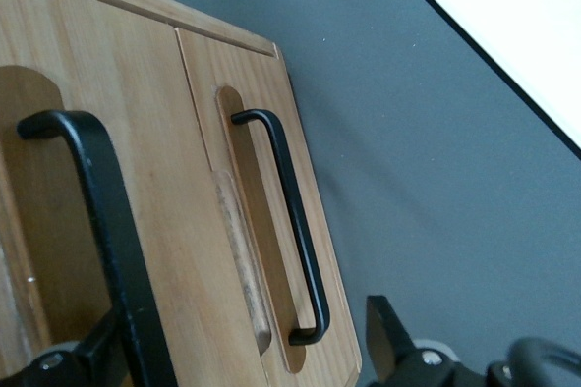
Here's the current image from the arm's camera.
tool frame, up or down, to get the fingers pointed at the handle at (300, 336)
Down
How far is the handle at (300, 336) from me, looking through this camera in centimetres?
Approx. 26.2 centimeters
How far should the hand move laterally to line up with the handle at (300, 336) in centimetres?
2.7 centimeters right
